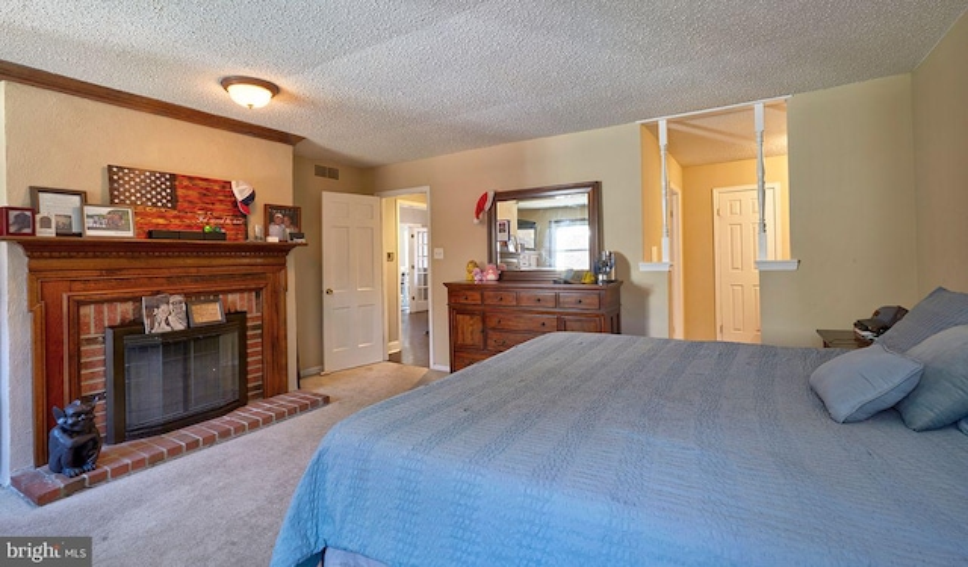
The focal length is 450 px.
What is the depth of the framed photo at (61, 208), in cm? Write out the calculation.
Edge pixels: (30, 203), (86, 203)
True size ≈ 34.3 cm
Apparent size = 86 - 30 = 56 px
Distance from the camera = focal length * true size / apparent size = 450 * 34.3 / 56 = 275.6 cm
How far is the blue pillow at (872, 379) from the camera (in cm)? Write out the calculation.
Edge pixels: (824, 408), (919, 362)
True size ≈ 29.0 cm
Apparent size = sqrt((919 - 824)^2 + (408 - 362)^2) = 106 px
Distance from the camera = focal length * true size / apparent size = 450 * 29.0 / 106 = 123.1 cm
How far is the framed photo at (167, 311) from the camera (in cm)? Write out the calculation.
Edge pixels: (142, 314), (187, 314)
True size ≈ 31.7 cm
Apparent size = 187 - 142 = 45 px
Distance from the camera = focal length * true size / apparent size = 450 * 31.7 / 45 = 317.0 cm
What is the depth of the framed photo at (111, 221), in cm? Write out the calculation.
Edge pixels: (83, 220), (134, 221)
True size ≈ 33.3 cm
Apparent size = sqrt((134 - 83)^2 + (221 - 220)^2) = 51 px
Distance from the camera = focal length * true size / apparent size = 450 * 33.3 / 51 = 293.8 cm
